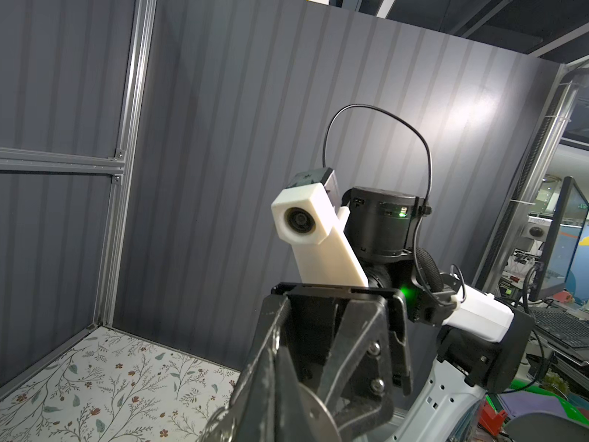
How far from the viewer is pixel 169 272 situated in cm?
71.4

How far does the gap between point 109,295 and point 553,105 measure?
1.252 meters

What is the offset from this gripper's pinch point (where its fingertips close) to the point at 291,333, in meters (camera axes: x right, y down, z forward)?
(0.007, 0.027, 0.090)

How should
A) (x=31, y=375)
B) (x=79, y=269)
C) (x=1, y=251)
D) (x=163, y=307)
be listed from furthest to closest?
(x=163, y=307) → (x=79, y=269) → (x=31, y=375) → (x=1, y=251)

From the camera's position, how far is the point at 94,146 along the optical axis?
1.839ft

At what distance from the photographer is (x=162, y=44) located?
0.613 metres

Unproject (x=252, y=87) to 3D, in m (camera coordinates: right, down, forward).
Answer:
(-0.111, -0.322, 0.629)

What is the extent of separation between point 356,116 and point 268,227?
351 millimetres

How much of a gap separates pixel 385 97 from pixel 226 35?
16.60 inches

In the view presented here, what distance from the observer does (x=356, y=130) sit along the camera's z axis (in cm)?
64.6

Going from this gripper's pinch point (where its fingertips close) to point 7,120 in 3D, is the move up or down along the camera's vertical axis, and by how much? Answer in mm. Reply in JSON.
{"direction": "up", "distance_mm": 209}

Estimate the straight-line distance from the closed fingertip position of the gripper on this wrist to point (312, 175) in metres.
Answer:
0.113

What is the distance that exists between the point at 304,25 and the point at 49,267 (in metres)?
0.805

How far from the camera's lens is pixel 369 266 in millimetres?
240

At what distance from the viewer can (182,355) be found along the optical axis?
0.689m

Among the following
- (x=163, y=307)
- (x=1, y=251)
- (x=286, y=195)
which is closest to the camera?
(x=286, y=195)

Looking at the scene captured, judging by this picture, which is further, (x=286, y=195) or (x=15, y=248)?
(x=15, y=248)

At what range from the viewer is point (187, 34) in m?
0.609

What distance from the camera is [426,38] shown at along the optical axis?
613mm

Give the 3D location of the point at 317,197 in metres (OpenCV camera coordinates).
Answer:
(0.014, -0.013, 0.155)

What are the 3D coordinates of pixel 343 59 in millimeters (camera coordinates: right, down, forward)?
(116, -369, 619)

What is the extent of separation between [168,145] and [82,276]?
1.337ft

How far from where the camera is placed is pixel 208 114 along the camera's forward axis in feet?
2.101

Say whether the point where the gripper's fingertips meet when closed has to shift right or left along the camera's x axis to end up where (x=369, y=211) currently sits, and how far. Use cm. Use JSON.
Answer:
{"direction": "right", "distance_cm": 7.7}

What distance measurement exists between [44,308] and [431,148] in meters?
1.008

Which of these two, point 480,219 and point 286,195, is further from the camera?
point 480,219

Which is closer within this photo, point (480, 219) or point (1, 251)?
point (1, 251)
